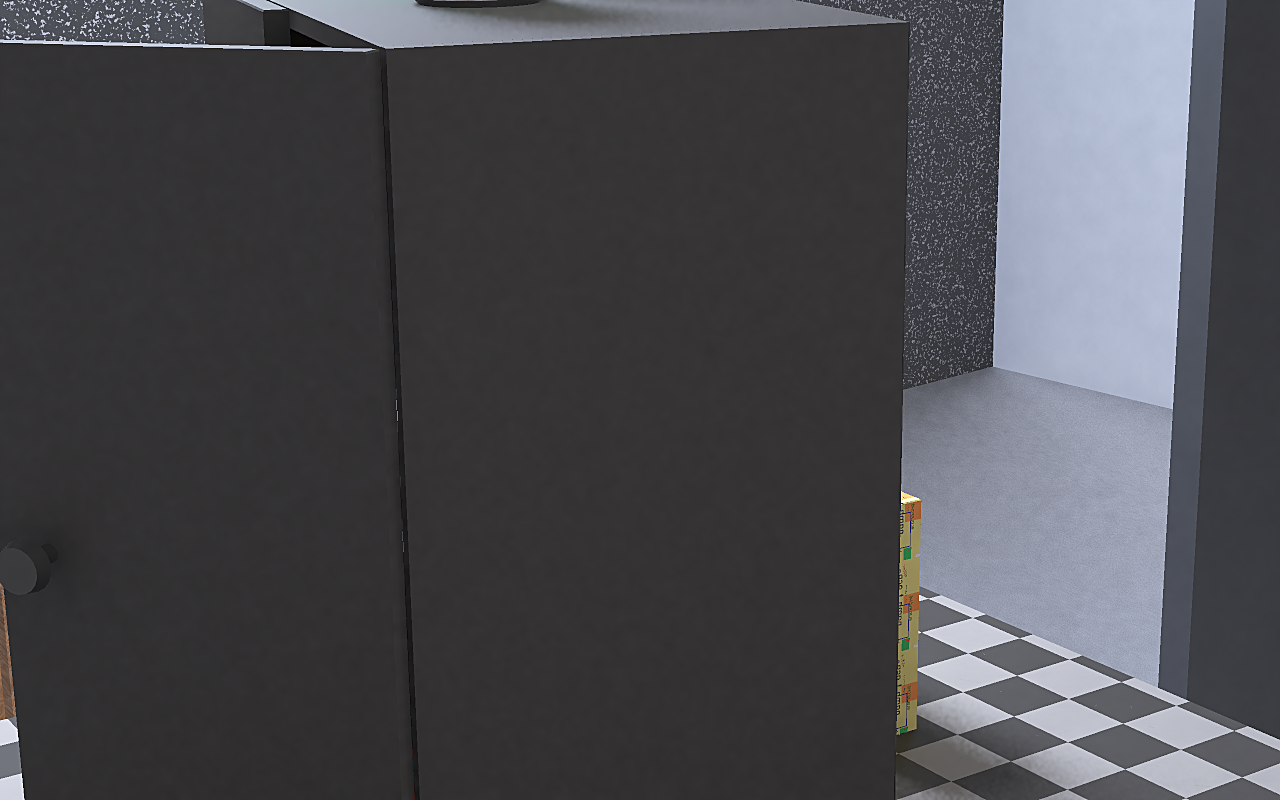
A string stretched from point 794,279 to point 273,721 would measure 33.2 centimetres.
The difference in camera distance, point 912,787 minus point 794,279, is 32.4 centimetres.
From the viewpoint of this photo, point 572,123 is 98.3 centimetres away.
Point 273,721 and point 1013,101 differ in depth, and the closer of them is point 273,721.
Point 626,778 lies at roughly 107.7 centimetres from the camera.
